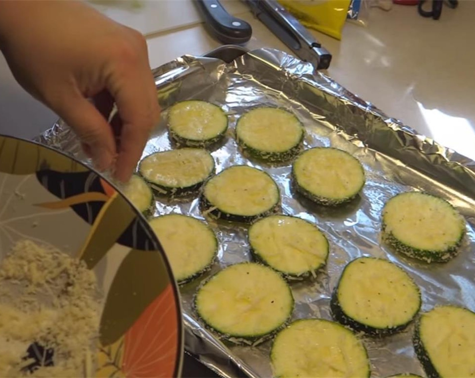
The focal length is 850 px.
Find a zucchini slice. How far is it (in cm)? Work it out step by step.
Pixel: (245, 302)
Edge pixels: (194, 303), (293, 301)
Size in the image = √((293 - 194)² + (303 - 301)²) = 99 px
True size ≈ 5.5 cm
Depth = focal length · true size / size in the image = 850 · 5.5 / 99 = 47.2 cm
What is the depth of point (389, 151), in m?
0.58
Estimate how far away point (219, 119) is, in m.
0.59
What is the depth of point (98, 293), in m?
0.39
